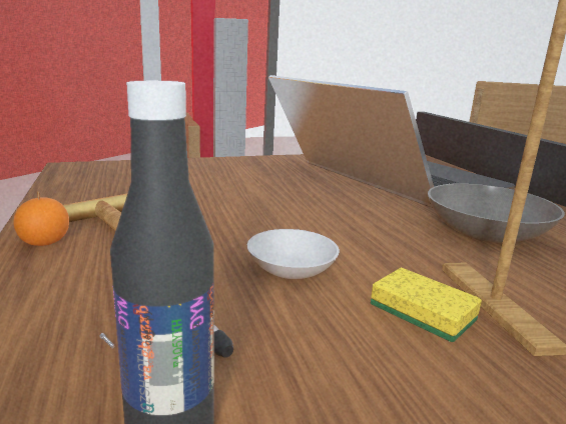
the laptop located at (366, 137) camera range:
79.3 cm
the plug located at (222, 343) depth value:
37.4 cm
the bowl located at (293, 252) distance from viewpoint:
56.9 cm
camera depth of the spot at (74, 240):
57.9 cm
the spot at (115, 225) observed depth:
59.2 cm
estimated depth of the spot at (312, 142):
96.1 cm
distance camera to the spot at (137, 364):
25.6 cm
